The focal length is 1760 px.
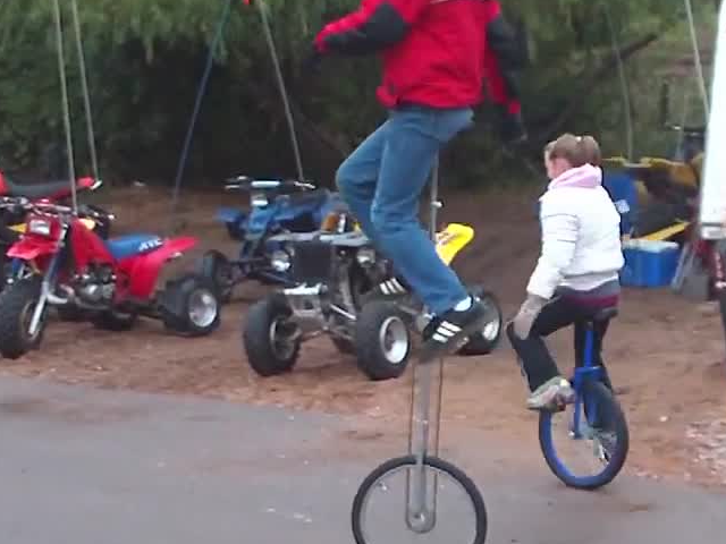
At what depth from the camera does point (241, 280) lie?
15.5m

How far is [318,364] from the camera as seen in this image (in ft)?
40.0

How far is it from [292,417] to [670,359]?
295 centimetres

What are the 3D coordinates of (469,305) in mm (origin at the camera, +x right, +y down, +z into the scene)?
(398, 125, 6598)

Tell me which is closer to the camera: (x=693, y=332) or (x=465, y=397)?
(x=465, y=397)

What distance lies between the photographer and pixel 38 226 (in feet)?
42.2

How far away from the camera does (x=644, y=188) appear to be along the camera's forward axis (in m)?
16.5

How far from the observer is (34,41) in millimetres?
20461

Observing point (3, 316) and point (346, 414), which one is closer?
point (346, 414)

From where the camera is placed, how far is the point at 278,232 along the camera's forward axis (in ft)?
49.8

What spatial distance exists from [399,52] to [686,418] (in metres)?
3.98

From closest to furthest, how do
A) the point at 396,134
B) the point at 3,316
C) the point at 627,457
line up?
the point at 396,134, the point at 627,457, the point at 3,316

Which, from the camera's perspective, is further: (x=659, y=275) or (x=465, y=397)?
(x=659, y=275)

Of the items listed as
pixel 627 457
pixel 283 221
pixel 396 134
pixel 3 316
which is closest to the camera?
pixel 396 134

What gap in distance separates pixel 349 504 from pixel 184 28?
9599 mm

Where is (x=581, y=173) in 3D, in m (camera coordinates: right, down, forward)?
(0.96, -0.43, 7.73)

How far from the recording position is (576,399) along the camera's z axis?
786cm

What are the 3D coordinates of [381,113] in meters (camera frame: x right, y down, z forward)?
(0.23, -1.95, 21.77)

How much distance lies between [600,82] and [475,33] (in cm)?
1594

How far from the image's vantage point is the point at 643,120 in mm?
23858

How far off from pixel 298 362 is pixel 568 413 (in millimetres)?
3633

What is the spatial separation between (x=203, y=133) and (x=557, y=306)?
656 inches

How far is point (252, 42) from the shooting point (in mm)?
18749
